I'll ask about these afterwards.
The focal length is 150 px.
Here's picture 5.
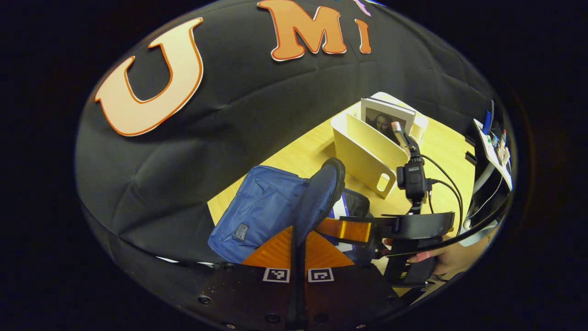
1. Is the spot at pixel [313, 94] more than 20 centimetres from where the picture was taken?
Yes
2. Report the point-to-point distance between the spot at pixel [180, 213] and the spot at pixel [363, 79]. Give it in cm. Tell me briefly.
110.7 centimetres or so.
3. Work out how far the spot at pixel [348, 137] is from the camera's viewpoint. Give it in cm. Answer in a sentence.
It's roughly 36.5 centimetres from the lens.
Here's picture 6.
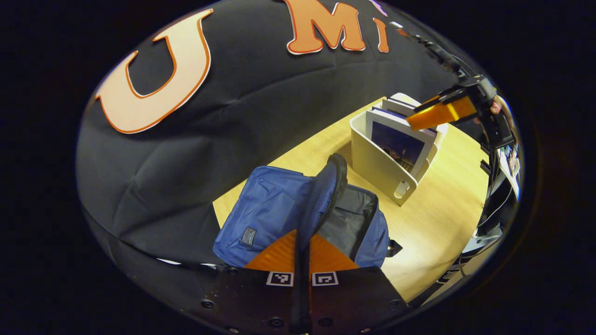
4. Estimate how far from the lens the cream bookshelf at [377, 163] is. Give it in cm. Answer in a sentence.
The cream bookshelf at [377, 163] sits about 35.0 centimetres away.
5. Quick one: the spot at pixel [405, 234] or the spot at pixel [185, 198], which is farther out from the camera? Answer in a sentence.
The more distant is the spot at pixel [185, 198].
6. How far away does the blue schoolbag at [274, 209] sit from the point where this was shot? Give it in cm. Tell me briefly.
Approximately 35.5 centimetres.
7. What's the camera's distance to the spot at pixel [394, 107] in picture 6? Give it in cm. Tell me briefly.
About 31.7 centimetres from the camera.
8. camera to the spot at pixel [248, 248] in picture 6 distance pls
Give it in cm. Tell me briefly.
29.5 centimetres.
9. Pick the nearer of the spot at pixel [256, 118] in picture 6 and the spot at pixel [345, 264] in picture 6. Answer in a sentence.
The spot at pixel [345, 264] in picture 6 is the nearer one.
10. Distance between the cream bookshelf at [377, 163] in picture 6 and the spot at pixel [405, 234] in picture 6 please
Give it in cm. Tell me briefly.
24.7 centimetres or so.
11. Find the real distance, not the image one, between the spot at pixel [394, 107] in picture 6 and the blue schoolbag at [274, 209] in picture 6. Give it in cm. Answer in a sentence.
It's about 45.0 centimetres.
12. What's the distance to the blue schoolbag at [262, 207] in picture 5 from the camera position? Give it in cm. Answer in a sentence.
Its depth is about 36.3 centimetres.
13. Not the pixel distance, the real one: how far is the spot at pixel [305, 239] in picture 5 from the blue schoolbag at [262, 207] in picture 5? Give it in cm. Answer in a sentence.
It's about 27.0 centimetres.
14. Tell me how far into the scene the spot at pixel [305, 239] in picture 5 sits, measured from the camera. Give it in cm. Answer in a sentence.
That's 11.4 centimetres.
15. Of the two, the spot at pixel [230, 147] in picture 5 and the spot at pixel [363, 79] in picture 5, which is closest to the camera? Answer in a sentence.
The spot at pixel [230, 147] in picture 5 is nearer.
